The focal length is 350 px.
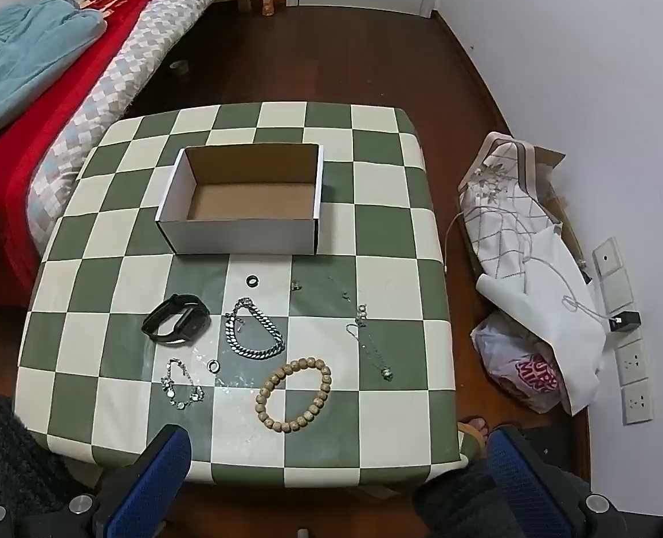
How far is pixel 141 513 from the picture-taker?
2.51 inches

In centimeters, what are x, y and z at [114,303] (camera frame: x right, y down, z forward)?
(-27.1, 3.3, 38.2)

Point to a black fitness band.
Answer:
(177,319)

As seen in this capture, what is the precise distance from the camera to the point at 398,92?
1.369m

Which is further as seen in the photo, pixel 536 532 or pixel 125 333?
pixel 125 333

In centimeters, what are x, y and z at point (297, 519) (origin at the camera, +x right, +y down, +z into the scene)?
(-7.8, 54.0, 62.8)

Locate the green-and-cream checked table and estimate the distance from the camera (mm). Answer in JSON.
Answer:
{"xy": [101, 281], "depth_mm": 395}

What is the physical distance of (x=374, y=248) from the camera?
17.12 inches

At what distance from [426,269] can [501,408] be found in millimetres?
568

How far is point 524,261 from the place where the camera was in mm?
735

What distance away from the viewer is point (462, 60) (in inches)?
61.12

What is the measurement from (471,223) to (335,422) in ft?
2.147

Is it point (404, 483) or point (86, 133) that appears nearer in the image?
point (404, 483)

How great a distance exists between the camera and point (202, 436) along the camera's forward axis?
31.7 centimetres

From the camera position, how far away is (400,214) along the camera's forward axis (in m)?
0.463

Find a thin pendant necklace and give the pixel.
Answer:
[387,374]

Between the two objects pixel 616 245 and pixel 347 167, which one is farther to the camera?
pixel 616 245

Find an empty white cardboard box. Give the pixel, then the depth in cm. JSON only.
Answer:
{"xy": [239, 238], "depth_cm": 39.1}

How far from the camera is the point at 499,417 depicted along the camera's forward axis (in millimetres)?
748

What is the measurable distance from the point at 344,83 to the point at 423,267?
48.66 inches

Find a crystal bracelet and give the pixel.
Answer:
(181, 382)

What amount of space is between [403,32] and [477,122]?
89.6cm

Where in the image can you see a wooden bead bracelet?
(293, 394)
